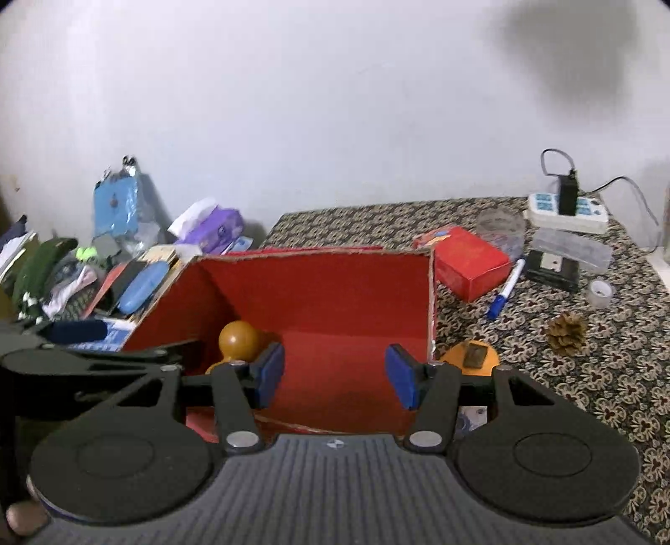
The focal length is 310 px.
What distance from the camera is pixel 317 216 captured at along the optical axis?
0.695 meters

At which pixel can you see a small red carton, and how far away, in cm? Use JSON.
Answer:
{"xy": [465, 260], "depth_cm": 39.8}

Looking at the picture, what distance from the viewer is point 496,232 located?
1.358ft

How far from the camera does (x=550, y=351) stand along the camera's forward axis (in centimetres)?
29.4

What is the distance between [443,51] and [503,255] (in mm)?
406

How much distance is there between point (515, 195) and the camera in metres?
0.601

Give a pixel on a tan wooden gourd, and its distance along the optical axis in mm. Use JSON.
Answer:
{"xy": [239, 341], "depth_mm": 345}

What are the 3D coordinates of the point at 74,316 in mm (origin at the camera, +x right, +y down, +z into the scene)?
(-647, 108, 567)

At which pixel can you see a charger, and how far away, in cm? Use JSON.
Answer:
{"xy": [565, 207], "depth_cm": 43.4}

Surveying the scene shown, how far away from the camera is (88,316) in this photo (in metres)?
0.567

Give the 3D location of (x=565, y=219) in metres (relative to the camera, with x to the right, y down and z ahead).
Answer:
(0.410, -0.096, 0.445)

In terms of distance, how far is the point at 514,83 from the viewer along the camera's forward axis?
46.1 cm

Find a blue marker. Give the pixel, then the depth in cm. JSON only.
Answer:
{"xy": [505, 293], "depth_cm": 37.2}

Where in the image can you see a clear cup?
(500, 228)

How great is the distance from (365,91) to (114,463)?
65.3 centimetres

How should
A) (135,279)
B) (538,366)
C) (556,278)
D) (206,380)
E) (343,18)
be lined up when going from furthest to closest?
(135,279) → (343,18) → (556,278) → (538,366) → (206,380)

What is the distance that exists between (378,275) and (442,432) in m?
0.264

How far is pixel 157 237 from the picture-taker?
0.797m

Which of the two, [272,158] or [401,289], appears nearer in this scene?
[401,289]

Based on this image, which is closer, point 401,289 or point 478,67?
point 401,289

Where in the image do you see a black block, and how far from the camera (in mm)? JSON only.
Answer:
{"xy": [552, 268], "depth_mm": 371}

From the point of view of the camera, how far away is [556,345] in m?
0.279

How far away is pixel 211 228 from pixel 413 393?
0.646 metres
